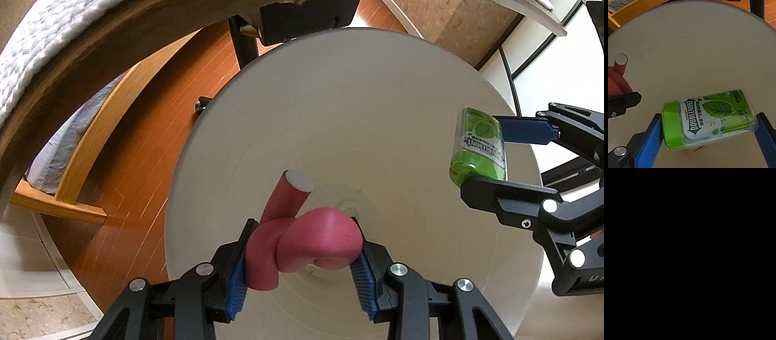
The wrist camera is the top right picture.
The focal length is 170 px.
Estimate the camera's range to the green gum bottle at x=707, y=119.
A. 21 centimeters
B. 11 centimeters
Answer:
B
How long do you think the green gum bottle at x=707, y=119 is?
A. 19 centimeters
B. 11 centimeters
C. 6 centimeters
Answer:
C
